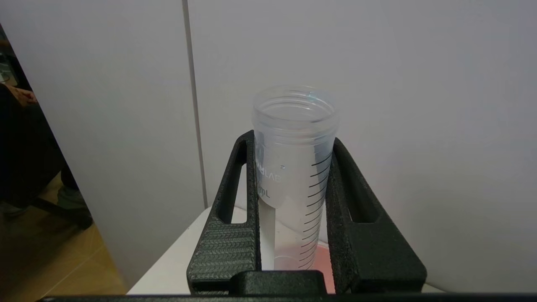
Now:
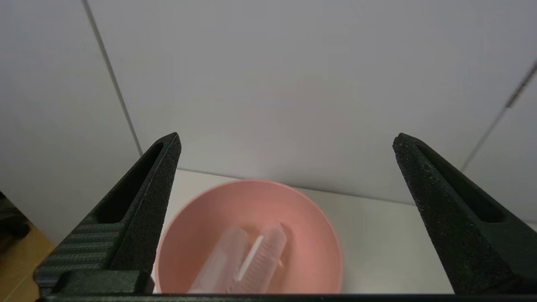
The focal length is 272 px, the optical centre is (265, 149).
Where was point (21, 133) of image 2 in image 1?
[107, 141]
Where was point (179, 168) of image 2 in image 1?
[239, 207]
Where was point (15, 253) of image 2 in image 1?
[76, 242]
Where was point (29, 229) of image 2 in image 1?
[91, 222]
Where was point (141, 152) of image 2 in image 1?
[205, 181]
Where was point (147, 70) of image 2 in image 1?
[232, 104]
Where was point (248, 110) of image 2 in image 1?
hidden
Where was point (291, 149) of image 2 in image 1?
hidden
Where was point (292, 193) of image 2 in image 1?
hidden
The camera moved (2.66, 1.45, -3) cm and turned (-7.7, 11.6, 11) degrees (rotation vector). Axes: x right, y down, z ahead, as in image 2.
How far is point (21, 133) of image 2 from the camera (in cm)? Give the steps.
In image 1: (107, 141)
Lens distortion: small
With the camera's turn undone = (107, 141) rotated by (7.7, -11.6, -11) degrees = (19, 141)
Shift in y = 141 − 133 = 8 px, too small to triangulate
Depth ≈ 41.0 cm
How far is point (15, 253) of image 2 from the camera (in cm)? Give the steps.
In image 1: (76, 242)
Lens distortion: small
With the camera's turn undone = (76, 242) rotated by (7.7, -11.6, -11) degrees = (15, 259)
Shift in y = 259 − 253 = 6 px, too small to triangulate
Depth ≈ 102.3 cm
